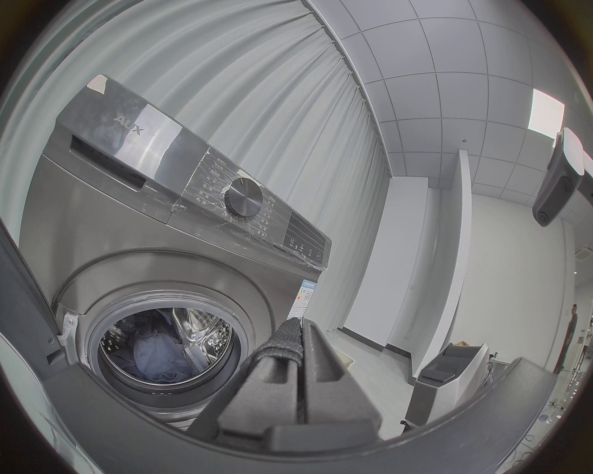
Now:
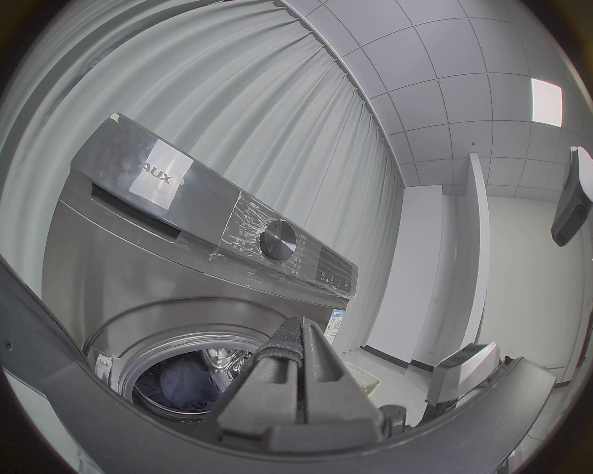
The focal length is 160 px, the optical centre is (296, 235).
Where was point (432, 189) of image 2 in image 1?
[418, 181]
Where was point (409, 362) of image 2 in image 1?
[384, 346]
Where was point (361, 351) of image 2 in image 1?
[338, 332]
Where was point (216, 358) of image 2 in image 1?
[190, 332]
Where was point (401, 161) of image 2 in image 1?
[389, 149]
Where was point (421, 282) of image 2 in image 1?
[400, 269]
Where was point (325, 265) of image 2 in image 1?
[295, 232]
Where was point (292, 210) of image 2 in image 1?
[275, 183]
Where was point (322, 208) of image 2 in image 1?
[305, 187]
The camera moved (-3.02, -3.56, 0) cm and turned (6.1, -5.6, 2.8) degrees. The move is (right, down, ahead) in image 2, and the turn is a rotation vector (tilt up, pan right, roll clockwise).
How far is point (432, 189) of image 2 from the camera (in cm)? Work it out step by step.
Same point in image 1: (418, 181)
Lens distortion: too large to triangulate
Depth by eye ~ 228.3 cm
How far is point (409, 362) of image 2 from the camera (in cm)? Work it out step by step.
Same point in image 1: (384, 346)
Lens distortion: too large to triangulate
Depth by eye ~ 150.0 cm
